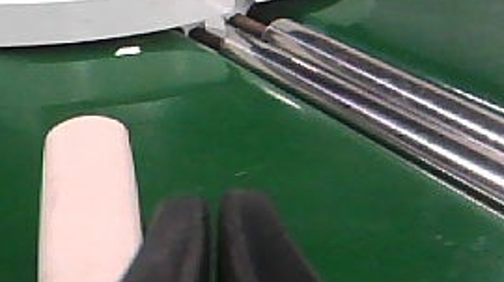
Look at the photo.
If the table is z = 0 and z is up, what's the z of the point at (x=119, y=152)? about 5.5 centimeters
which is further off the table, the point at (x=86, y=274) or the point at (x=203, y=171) the point at (x=86, y=274)
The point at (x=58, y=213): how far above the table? about 5.4 centimeters
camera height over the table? about 25.4 centimeters
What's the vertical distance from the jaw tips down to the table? about 18.2 centimeters
